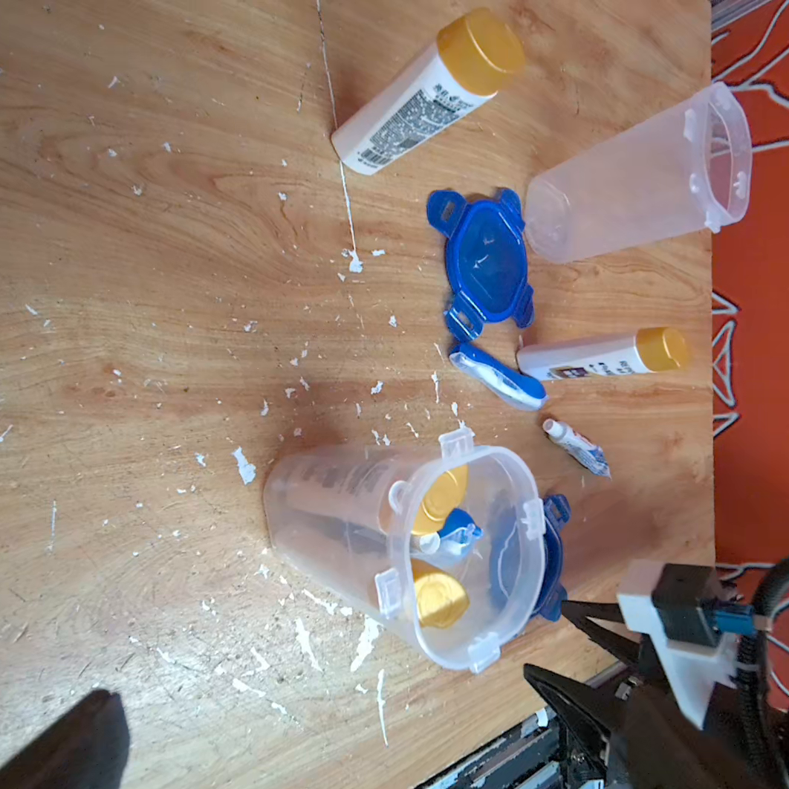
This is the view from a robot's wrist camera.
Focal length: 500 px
the small tube sideways correction	Right by 17.7 centimetres
distance from camera to the toothbrush	38.4 centimetres
viewer distance to the small tube	44.0 centimetres
left or right the toothbrush	Right
